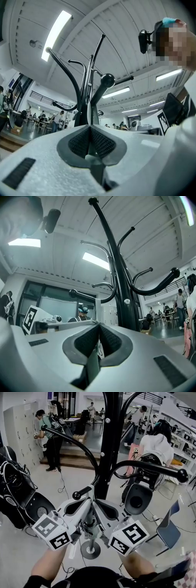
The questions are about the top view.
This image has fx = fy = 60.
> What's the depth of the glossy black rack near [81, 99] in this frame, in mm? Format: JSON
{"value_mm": 181}
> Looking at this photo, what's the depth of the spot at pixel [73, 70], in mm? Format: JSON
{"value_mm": 1753}
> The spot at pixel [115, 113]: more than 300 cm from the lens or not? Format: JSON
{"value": true}
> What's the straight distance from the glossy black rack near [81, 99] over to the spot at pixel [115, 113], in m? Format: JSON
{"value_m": 5.155}
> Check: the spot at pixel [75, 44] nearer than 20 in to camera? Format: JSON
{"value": false}
